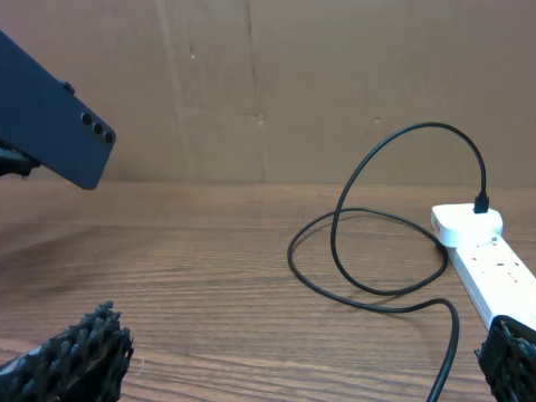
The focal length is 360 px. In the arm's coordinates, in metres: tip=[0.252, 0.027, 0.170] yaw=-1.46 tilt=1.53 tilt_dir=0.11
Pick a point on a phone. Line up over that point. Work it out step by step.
Phone: pixel (29, 106)
Where the gripper would land: below the picture
Error right in the picture ≈ -0.261 m
Error up in the picture ≈ 0.262 m
Picture right, in the arm's axes = (cos(yaw), sin(yaw)) = (cos(-1.46), sin(-1.46)) = (0.111, -0.994)
Picture up, in the arm's axes = (-sin(yaw), cos(yaw)) = (0.994, 0.111)
Move = error right × picture right + error up × picture up = -0.261 × (0.111, -0.994) + 0.262 × (0.994, 0.111) = (0.231, 0.289) m
Target = tip + move = (0.252, 0.027) + (0.231, 0.289) = (0.483, 0.316) m
Distance to move = √(0.231² + 0.289²) = 0.370 m
Lined up before the move (within 0.02 m)? 0.370 ≥ 0.02, so no
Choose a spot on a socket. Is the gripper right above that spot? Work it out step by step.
Socket: pixel (494, 268)
Where the gripper would land: below the picture
Error right in the picture ≈ 0.175 m
Error up in the picture ≈ 0.222 m
Picture right, in the arm's axes = (cos(yaw), sin(yaw)) = (cos(-1.46), sin(-1.46)) = (0.111, -0.994)
Picture up, in the arm's axes = (-sin(yaw), cos(yaw)) = (0.994, 0.111)
Move = error right × picture right + error up × picture up = 0.175 × (0.111, -0.994) + 0.222 × (0.994, 0.111) = (0.240, -0.149) m
Target = tip + move = (0.252, 0.027) + (0.240, -0.149) = (0.492, -0.122) m
Distance to move = √(0.240² + (-0.149)²) = 0.282 m
Lined up (within 0.02 m)? 0.282 ≥ 0.02, so no
